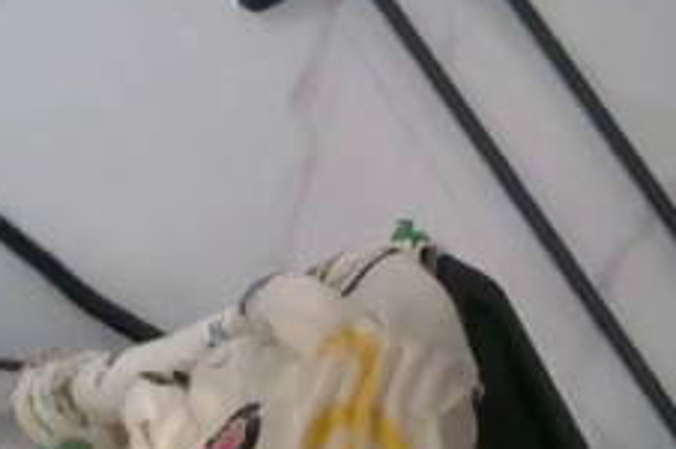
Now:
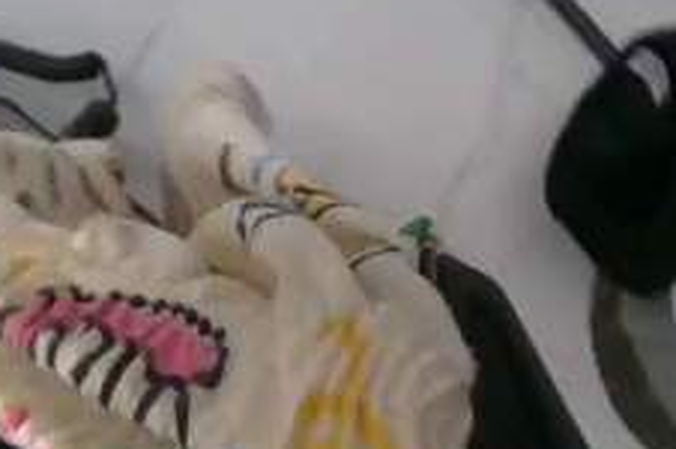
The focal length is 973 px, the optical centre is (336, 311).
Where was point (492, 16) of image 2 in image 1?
[559, 350]
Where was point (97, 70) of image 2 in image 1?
hidden
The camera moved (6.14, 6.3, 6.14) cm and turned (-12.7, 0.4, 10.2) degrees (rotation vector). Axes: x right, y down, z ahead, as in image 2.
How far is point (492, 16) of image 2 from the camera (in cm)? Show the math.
In image 1: (559, 350)
Lens distortion: small
Without the rotation = (559, 350) rotated by (12.7, -0.4, -10.2) degrees = (540, 93)
Parallax in y = 93 − 16 = 77 px
Pixels from centre = 93 − 311 = -218 px
Depth = (focal length × move down − pixels from centre × move ahead) ÷ parallax = (973 × 6.3 − (-218) × 6.14) ÷ 77 = (6129.9 − (-1338.52)) ÷ 77 = 7468.42 ÷ 77 = 97.0 cm
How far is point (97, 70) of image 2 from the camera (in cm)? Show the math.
In image 1: hidden, so can't triangulate
Estimated depth ≈ 75.0 cm
